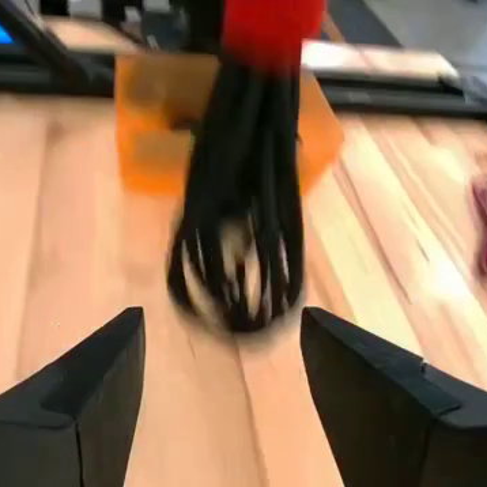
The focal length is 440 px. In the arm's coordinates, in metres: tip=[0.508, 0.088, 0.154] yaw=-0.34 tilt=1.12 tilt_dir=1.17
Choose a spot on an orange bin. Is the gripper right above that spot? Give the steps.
Orange bin: pixel (165, 82)
Spot straight below the gripper: below the picture
Gap right in the picture ≈ -0.017 m
Gap up in the picture ≈ 0.343 m
Picture right, in the arm's axes = (cos(yaw), sin(yaw)) = (cos(-0.34), sin(-0.34)) = (0.943, -0.333)
Picture up, in the arm's axes = (-sin(yaw), cos(yaw)) = (0.333, 0.943)
Move = gap right · picture right + gap up · picture up = -0.017 · (0.943, -0.333) + 0.343 · (0.333, 0.943) = (0.098, 0.329) m
Goal = tip + move = (0.508, 0.088) + (0.098, 0.329) = (0.606, 0.417) m
Distance to move = √(0.098² + 0.329²) = 0.343 m
Lined up (within 0.02 m)? 0.343 ≥ 0.02, so no
